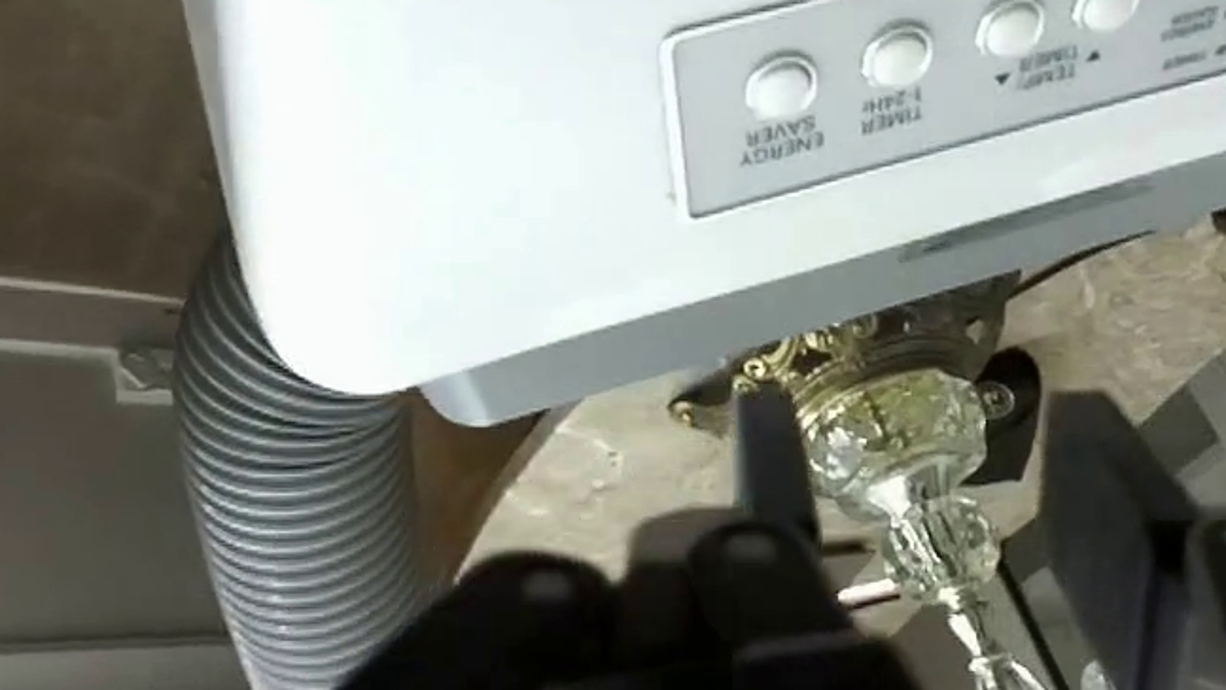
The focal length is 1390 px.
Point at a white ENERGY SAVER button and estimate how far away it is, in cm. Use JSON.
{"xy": [782, 87], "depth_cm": 27.9}
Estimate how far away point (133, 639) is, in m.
1.190
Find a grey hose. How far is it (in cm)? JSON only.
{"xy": [303, 520], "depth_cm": 77.9}
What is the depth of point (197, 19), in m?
0.281
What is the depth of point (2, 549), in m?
1.196
